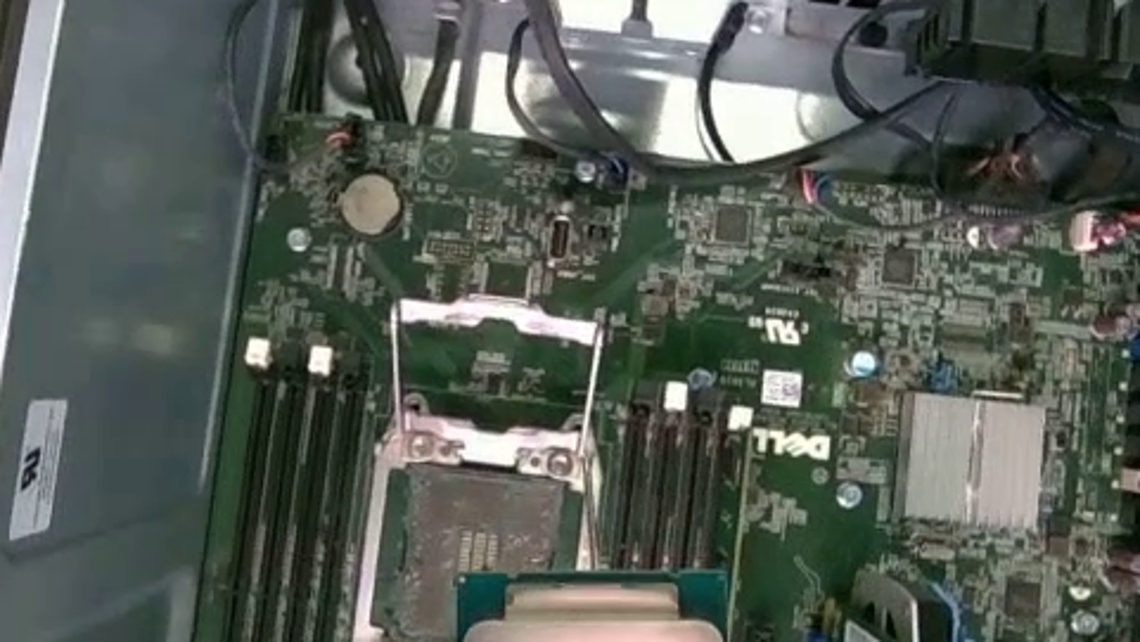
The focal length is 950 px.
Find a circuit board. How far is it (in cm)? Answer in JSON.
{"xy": [790, 363], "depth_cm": 31.8}
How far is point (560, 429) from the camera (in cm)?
31.2
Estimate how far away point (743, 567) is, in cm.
31.2
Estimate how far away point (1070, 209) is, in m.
0.32
